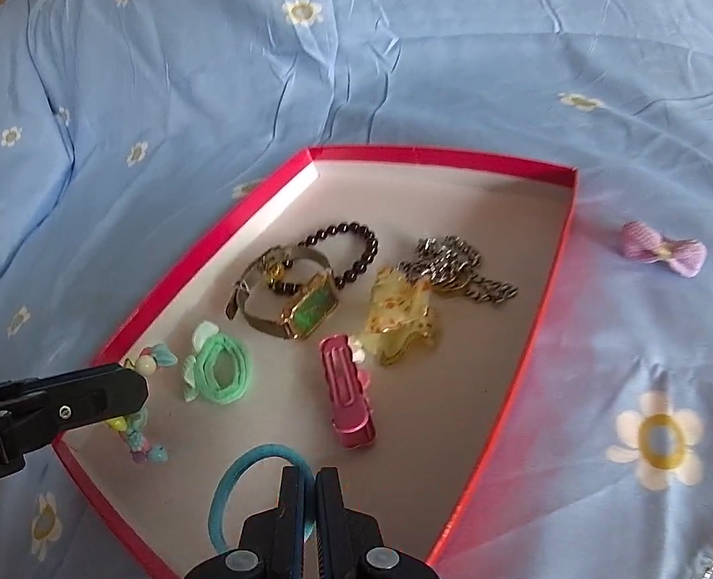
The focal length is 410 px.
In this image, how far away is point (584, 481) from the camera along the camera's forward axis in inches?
4.84

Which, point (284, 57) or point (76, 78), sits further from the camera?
point (76, 78)

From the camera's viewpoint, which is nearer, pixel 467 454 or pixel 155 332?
pixel 467 454

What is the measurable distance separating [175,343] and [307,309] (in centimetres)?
9.4

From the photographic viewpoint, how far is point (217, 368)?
0.661ft

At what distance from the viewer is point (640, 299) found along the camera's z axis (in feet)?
0.568

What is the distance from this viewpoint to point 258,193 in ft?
0.965

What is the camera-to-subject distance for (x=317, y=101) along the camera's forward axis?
1.465ft

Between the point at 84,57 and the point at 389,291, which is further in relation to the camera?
the point at 84,57

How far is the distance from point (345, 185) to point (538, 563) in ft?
0.898

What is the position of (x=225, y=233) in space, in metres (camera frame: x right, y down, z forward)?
(-0.089, -0.041, 0.275)

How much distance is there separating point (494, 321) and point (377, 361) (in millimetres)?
60

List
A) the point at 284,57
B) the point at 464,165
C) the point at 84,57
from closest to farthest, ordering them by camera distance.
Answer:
the point at 464,165
the point at 284,57
the point at 84,57

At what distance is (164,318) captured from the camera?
0.242 m

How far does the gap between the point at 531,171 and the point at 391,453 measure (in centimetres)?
19.3

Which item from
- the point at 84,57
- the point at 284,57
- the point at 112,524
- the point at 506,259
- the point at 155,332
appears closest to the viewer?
the point at 112,524

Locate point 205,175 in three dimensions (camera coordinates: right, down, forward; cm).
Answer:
(-16.4, -13.5, 43.2)

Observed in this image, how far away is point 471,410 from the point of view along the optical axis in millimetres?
159

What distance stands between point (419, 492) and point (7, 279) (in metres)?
0.674

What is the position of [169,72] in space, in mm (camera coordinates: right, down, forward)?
(-258, -339, 508)

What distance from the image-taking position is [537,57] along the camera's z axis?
0.355m

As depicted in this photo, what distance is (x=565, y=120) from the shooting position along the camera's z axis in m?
0.291

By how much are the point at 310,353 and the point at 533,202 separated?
0.549 ft
